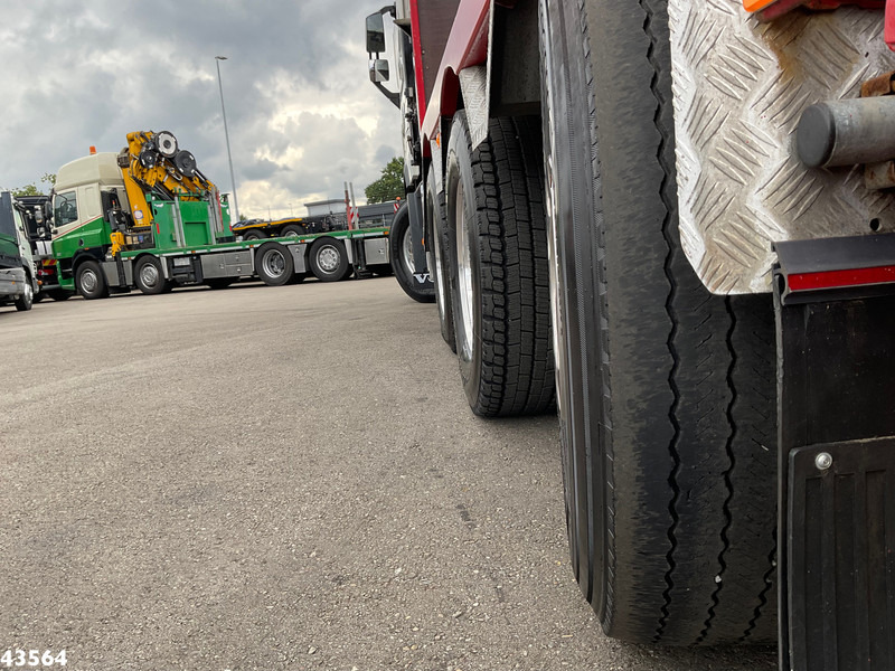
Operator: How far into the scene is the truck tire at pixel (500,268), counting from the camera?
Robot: 277 cm
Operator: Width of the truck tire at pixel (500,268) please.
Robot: 30 cm
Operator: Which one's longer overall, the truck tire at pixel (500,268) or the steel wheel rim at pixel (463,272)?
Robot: the truck tire
